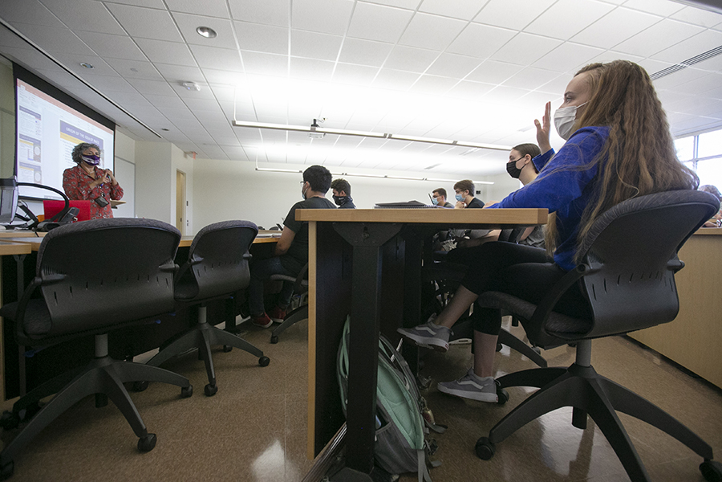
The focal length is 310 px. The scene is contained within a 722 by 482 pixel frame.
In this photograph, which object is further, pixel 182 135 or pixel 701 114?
pixel 182 135

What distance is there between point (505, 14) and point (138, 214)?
7.83 meters

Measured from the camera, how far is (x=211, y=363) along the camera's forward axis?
1476 mm

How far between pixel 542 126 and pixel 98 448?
7.13ft

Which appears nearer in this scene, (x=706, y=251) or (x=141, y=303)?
(x=141, y=303)

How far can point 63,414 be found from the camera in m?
1.26

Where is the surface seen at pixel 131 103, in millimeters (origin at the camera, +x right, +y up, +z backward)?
(-3716, 2225, -5035)

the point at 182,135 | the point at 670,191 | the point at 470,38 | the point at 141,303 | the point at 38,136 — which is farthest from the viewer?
the point at 182,135

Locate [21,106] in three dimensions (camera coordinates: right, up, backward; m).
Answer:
(-4.21, 1.67, -3.86)

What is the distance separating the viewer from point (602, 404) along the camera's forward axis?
3.05ft

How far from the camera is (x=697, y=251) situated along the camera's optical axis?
1640mm

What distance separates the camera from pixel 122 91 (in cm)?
462

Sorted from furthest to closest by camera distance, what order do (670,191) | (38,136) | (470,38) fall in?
(38,136) → (470,38) → (670,191)

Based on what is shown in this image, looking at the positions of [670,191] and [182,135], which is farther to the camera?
[182,135]

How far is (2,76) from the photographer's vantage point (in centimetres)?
369

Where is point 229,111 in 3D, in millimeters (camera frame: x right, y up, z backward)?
(-2265, 2223, -5344)

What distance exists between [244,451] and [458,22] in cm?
363

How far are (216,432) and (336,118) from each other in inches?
207

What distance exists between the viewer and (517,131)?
5.84 metres

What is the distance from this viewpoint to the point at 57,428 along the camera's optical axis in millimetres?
1163

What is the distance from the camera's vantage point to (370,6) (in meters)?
2.79

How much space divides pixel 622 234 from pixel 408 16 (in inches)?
118

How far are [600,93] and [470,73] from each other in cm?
344
